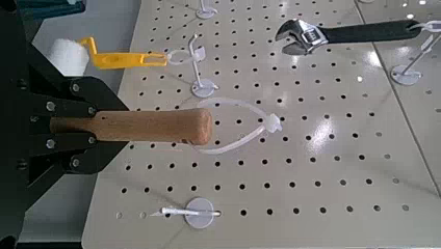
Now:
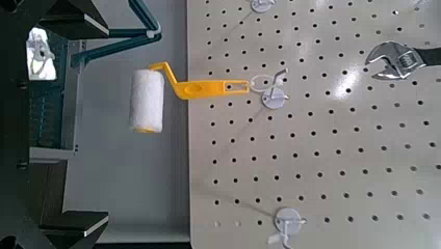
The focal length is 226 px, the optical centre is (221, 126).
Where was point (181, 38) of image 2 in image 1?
[131, 41]
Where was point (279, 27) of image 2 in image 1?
[218, 30]
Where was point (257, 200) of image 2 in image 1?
[169, 189]
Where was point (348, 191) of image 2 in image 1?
[270, 180]
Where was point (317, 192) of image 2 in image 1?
[236, 181]
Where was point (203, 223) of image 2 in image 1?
[103, 214]
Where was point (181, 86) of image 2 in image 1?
[99, 56]
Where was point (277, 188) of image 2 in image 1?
[193, 176]
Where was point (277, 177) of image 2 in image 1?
[195, 165]
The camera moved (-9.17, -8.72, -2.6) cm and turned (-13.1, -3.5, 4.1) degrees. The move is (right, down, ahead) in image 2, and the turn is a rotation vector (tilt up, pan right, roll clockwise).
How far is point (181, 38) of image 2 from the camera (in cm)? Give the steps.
Match in image 1: (131, 41)
Lens distortion: small
With the camera's turn undone = (131, 41) rotated by (13.1, 3.5, -4.1) degrees = (129, -14)
Disparity in x = 129 − 181 = -52 px
Pixels from centre = 129 − 221 = -92 px
Depth = (focal length × move right − pixels from centre × move ahead) ÷ disparity = (226 × (-9.17) − (-92) × (-2.6)) ÷ (-52) = (-2072.42 − 239.2) ÷ (-52) = -2311.62 ÷ (-52) = 44.5 cm
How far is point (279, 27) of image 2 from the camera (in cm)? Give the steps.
Match in image 1: (218, 30)
Lens distortion: small
With the camera's turn undone = (218, 30) rotated by (13.1, 3.5, -4.1) degrees = (223, -39)
Disparity in y = -39 − 27 = -66 px
Pixels from centre = -39 − 126 = -165 px
Depth = (focal length × move down − pixels from centre × move ahead) ÷ disparity = (226 × (-8.72) − (-165) × (-2.6)) ÷ (-66) = (-1970.72 − 429) ÷ (-66) = -2399.72 ÷ (-66) = 36.4 cm
